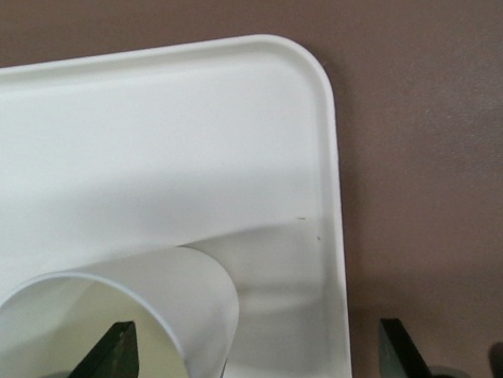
Question: Right or left — which way should the gripper go to back away from the cup at 177,292?
Answer: Right

Question: To get to the tray at 83,161 in this view, which way must the cup at 177,292 slide, left or right?
Answer: Left

Question: If the robot picked up the cup at 177,292 and carried it to the tray at 83,161, would that object end up farther from the camera or closer to it than where it started?
Answer: Farther

Question: With the cup at 177,292 as the fixed target, is the tray at 83,161 moved down or up in the image?
Answer: Down

